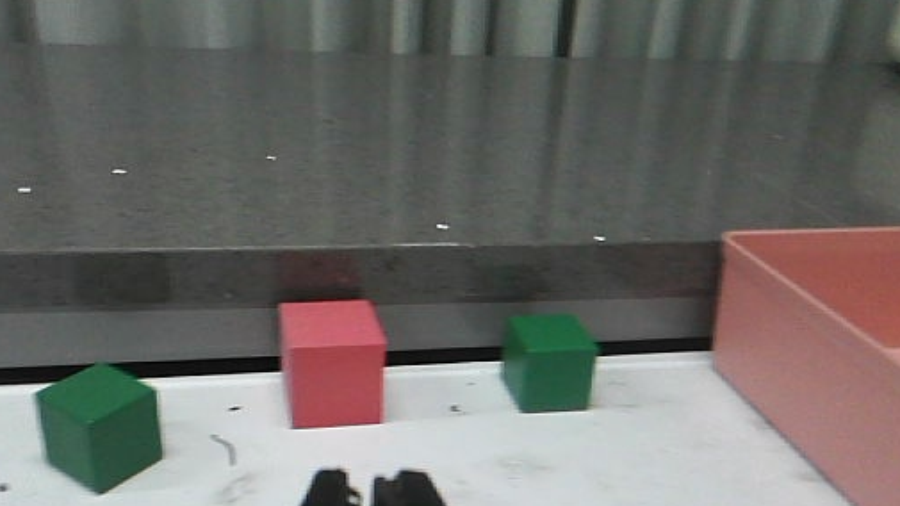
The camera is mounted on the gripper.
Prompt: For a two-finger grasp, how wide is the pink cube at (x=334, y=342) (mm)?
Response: I'd say 61 millimeters.

